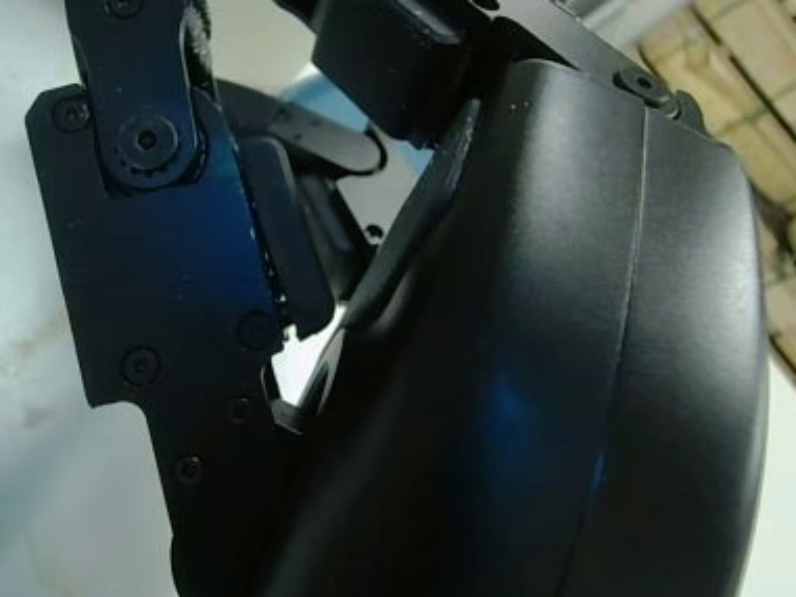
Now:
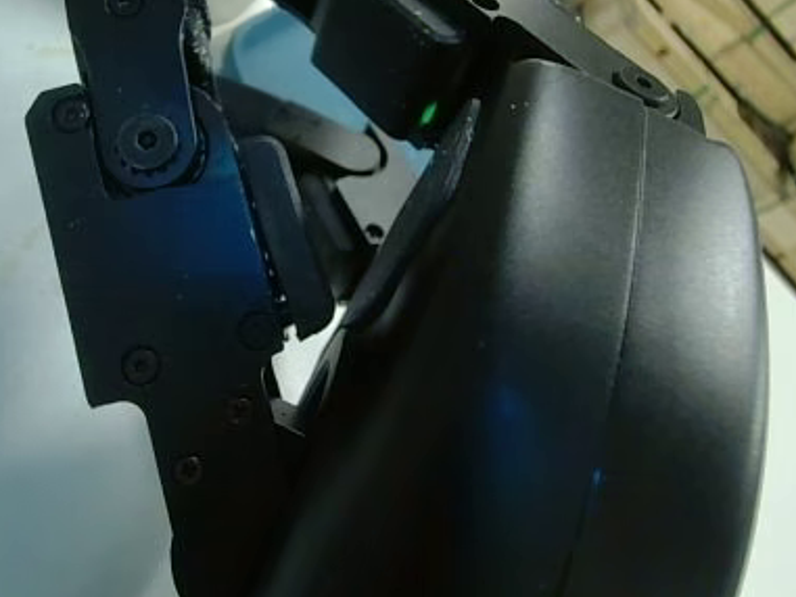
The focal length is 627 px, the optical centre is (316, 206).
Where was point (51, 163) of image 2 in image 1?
on the gripper
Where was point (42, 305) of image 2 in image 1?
hidden
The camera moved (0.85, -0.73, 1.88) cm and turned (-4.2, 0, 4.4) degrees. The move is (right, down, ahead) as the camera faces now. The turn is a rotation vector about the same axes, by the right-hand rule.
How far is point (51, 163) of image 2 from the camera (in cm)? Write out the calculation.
In image 1: it moves with the camera, so can't triangulate
Estimated depth ≈ 7.3 cm
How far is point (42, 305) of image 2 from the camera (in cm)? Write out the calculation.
In image 1: hidden, so can't triangulate
Estimated depth ≈ 11.6 cm
